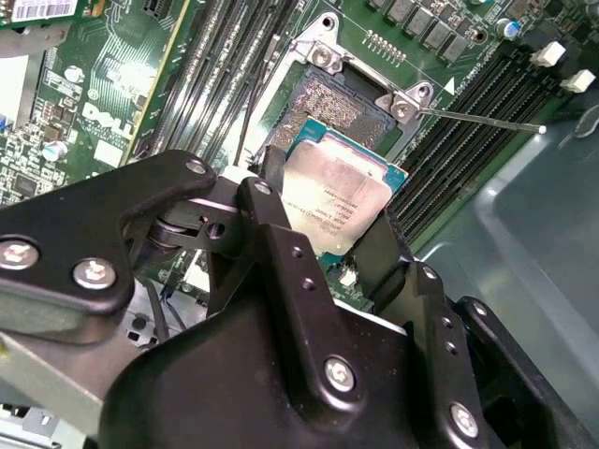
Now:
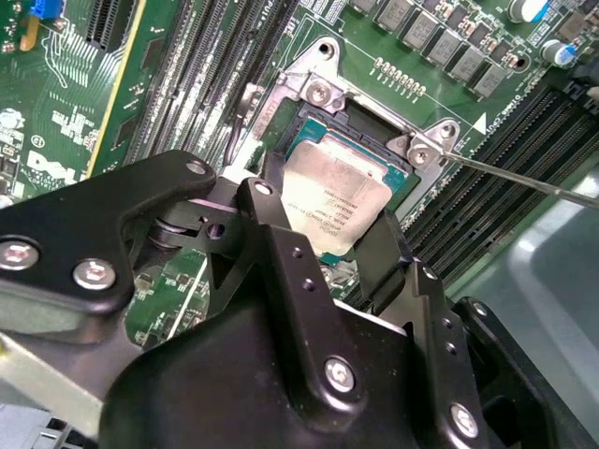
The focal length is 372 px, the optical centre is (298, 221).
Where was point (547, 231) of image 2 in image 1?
[506, 180]
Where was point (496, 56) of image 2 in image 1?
[461, 30]
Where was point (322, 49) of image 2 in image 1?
[325, 22]
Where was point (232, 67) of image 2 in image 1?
[254, 35]
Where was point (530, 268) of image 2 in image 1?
[491, 208]
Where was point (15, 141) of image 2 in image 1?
[74, 94]
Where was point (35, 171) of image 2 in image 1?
[88, 120]
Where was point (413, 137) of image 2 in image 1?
[395, 95]
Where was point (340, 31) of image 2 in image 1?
[339, 8]
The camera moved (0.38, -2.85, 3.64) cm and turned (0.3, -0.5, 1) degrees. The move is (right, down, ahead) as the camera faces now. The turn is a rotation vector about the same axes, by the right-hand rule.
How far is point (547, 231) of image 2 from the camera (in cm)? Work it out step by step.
Same point in image 1: (506, 180)
Lens distortion: small
With the camera's turn undone = (506, 180) rotated by (-0.3, 0.5, -1) degrees = (509, 178)
Shift in y = 178 - 231 = -53 px
Pixels from centre = 178 - 221 = -43 px
Depth = (focal length * move down - pixels from centre * move ahead) / shift = (372 * (-2.85) - (-43) * 3.64) / (-53) = (-1060.2 - (-156.52)) / (-53) = -903.68 / (-53) = 17.1 cm
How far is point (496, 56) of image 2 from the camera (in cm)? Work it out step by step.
Same point in image 1: (461, 30)
Lens distortion: small
With the camera's turn undone = (461, 30) rotated by (-0.3, 0.5, -1) degrees = (461, 29)
Shift in x = 461 - 496 = -35 px
Pixels from centre = 461 - 298 = 163 px
Depth = (focal length * move right - pixels from centre * move ahead) / shift = (372 * 0.38 - 163 * 3.64) / (-35) = (141.36 - 593.32) / (-35) = -451.96 / (-35) = 12.9 cm
